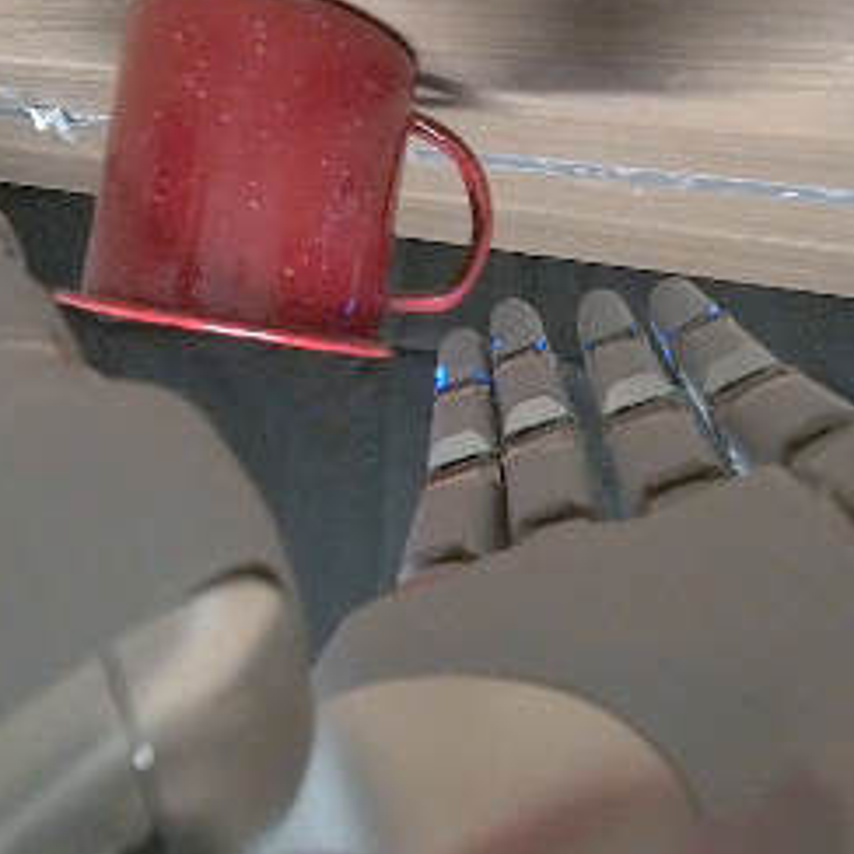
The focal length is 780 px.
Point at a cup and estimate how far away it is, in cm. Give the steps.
Location: (257, 152)
Edges: (257, 340), (339, 0)
Apparent size = sqrt((339 - 257)^2 + (340 - 0)^2) = 350 px
Real size ≈ 7.8 cm
Distance from the camera = focal length * real size / apparent size = 780 * 7.8 / 350 = 17.4 cm
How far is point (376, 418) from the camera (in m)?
0.612
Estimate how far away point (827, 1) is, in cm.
15.2
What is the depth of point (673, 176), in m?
0.295
